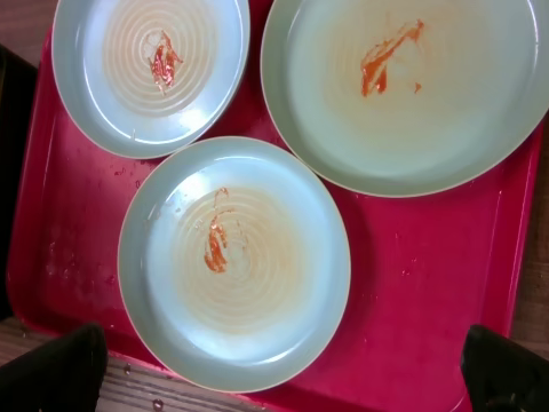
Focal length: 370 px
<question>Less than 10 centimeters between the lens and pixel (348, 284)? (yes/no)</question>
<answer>no</answer>
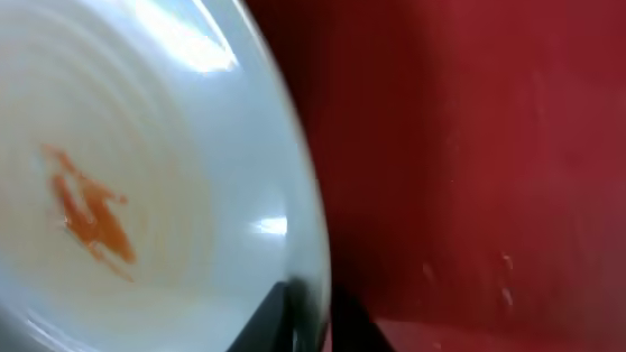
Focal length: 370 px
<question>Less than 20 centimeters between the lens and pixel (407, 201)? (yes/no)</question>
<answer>yes</answer>
